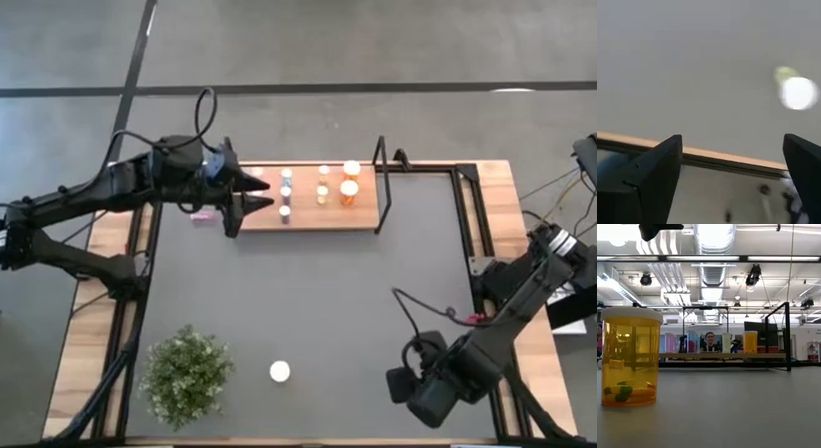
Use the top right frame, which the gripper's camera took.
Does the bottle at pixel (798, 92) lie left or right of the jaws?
Right.
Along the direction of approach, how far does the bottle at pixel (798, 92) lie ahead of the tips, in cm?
Around 6.0 centimetres.
